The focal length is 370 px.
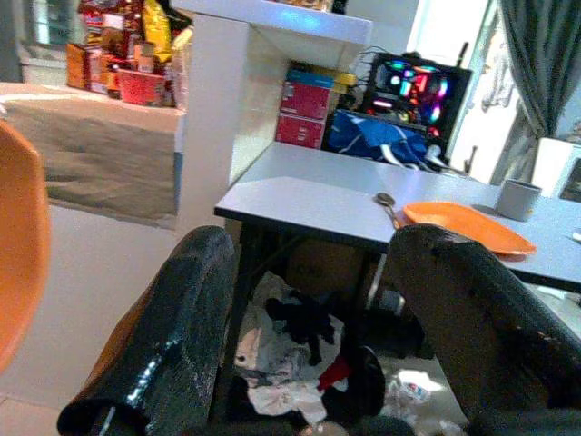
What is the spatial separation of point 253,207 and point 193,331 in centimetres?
52.9

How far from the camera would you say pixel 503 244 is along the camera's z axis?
0.64 meters

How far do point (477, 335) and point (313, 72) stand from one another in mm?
1278

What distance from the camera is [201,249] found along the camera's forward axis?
0.271 ft

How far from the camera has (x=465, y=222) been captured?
71.4 centimetres

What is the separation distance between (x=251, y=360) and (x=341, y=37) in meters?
0.73

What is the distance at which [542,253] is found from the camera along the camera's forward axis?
2.159ft

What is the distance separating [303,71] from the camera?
1.22m

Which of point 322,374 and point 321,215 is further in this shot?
point 322,374

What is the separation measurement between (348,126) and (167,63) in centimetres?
61.2

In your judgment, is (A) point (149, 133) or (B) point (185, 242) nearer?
(B) point (185, 242)

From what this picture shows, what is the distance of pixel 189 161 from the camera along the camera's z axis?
26.30 inches

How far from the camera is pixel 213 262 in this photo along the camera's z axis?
0.270 ft

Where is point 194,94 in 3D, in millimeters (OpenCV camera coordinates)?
(-162, -199, 627)

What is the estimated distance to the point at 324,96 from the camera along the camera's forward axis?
3.839 feet

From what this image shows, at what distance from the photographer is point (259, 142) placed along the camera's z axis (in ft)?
3.02

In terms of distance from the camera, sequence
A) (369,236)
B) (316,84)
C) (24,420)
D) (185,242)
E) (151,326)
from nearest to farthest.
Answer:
(151,326) < (185,242) < (369,236) < (24,420) < (316,84)

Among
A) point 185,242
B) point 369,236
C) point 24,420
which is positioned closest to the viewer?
point 185,242

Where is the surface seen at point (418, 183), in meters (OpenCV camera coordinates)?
(0.350, -0.079, 1.001)

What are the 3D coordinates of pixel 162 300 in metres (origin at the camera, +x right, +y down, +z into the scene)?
(-0.023, 0.016, 0.067)

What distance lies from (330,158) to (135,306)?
1.07 metres
